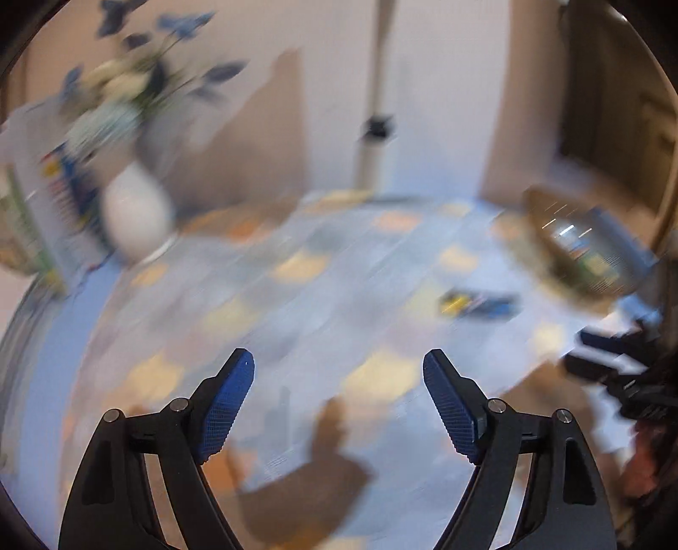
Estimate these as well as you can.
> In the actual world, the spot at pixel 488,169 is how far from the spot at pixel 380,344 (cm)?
about 42.4 centimeters
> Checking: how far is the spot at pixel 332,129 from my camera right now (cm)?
about 34.5 centimeters
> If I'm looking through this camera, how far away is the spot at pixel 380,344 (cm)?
about 19.9 centimeters
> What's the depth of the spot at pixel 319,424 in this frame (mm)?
about 152 millimeters
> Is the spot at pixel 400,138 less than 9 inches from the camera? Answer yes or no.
no
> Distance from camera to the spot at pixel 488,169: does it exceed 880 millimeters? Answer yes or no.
no
